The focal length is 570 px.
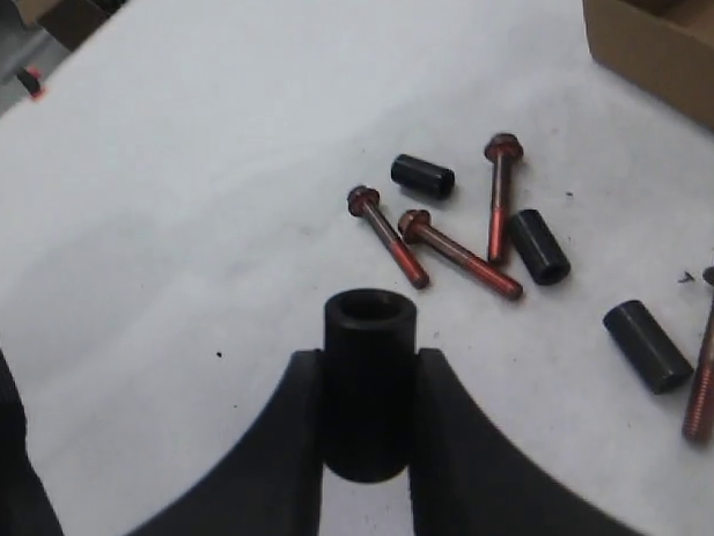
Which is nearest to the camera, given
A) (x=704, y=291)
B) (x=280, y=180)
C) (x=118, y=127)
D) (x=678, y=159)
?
(x=704, y=291)

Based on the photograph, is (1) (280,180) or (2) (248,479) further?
(1) (280,180)

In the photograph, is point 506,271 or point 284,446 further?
point 506,271

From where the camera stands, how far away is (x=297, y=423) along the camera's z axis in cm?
8.9

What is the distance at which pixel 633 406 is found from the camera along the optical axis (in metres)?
0.231

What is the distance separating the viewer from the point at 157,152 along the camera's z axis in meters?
0.451

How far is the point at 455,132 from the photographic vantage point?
13.28 inches

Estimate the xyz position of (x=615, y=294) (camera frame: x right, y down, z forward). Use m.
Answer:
(0.116, 0.012, 0.255)

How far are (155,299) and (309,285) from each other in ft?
0.370

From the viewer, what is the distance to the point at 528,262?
26.8 cm

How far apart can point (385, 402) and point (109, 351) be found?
307 mm

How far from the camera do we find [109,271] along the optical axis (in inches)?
15.88

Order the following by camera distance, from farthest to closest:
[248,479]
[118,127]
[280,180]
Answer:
[118,127] > [280,180] > [248,479]

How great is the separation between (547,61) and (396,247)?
14.8 centimetres

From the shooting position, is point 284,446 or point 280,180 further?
point 280,180

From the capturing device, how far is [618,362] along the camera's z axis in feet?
0.790

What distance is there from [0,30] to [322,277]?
3.095m

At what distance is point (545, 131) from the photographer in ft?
1.021

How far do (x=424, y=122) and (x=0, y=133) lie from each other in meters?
0.462

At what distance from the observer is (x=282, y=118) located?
0.408 meters

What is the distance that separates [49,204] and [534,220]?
0.400 meters

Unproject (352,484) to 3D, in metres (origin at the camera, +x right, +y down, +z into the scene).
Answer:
(-0.002, 0.098, 0.262)

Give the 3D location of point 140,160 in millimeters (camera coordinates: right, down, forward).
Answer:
(-174, -87, 454)
